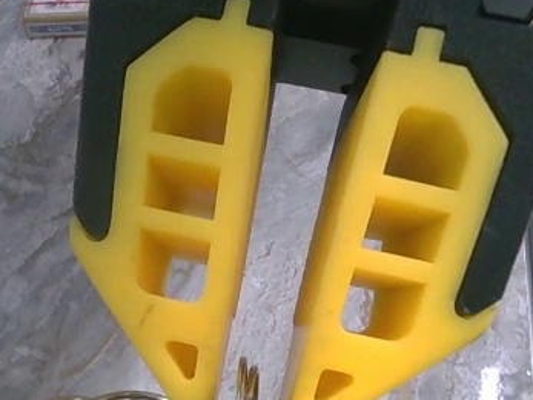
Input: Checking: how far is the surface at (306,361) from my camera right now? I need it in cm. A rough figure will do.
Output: 9 cm
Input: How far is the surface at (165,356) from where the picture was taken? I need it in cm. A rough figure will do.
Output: 9 cm
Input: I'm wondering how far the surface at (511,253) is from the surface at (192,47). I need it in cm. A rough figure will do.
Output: 5 cm
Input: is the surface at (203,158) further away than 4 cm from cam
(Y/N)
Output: Y
